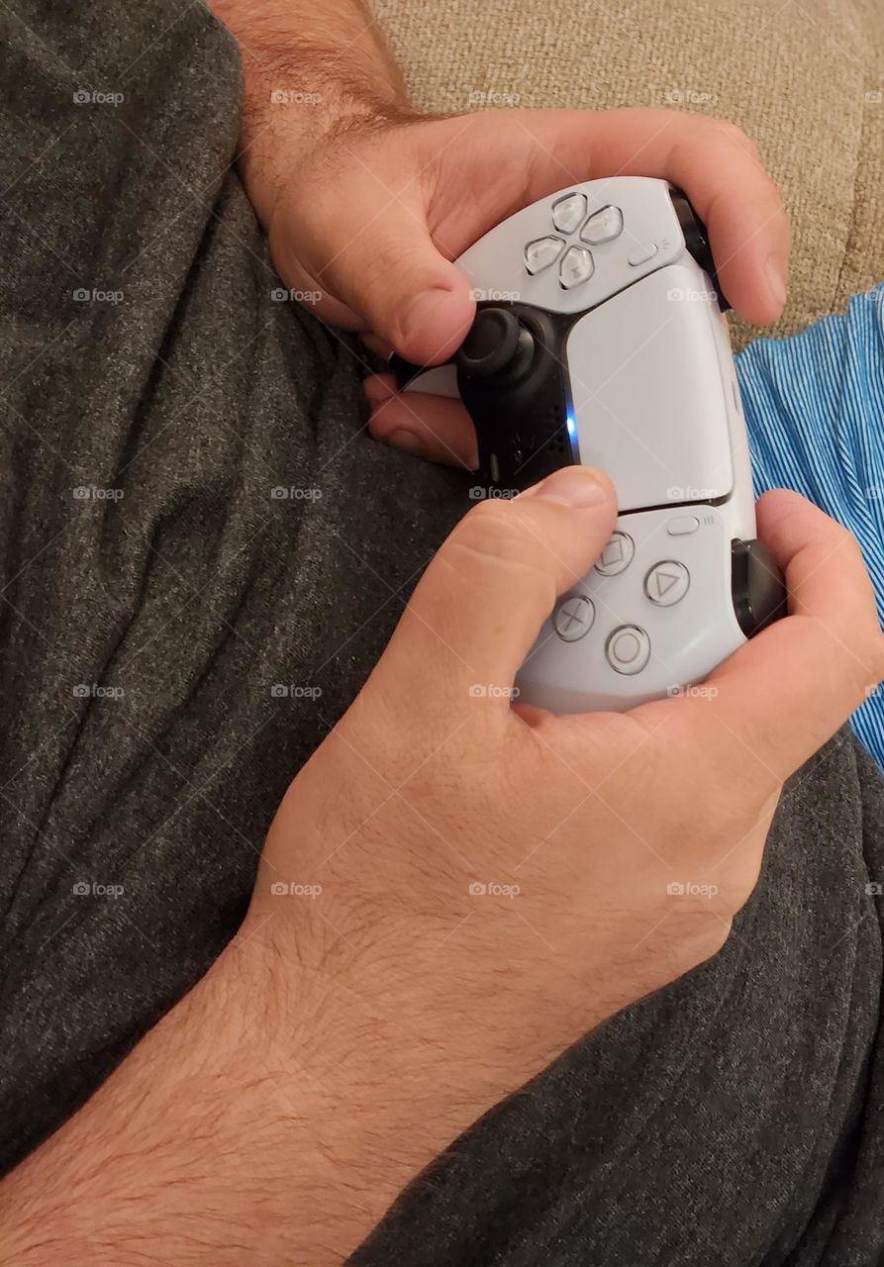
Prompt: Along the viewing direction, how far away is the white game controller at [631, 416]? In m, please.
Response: 0.446 m.

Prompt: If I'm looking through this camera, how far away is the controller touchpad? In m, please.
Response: 0.444 m.

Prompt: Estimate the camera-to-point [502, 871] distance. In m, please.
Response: 0.417 m.

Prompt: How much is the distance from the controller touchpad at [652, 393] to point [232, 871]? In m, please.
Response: 0.188 m.

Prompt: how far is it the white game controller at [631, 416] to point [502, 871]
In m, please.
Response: 0.136 m.

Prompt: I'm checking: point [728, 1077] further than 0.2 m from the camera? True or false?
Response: True.

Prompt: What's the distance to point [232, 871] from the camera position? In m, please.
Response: 0.463 m.

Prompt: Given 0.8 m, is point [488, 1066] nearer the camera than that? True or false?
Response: True.

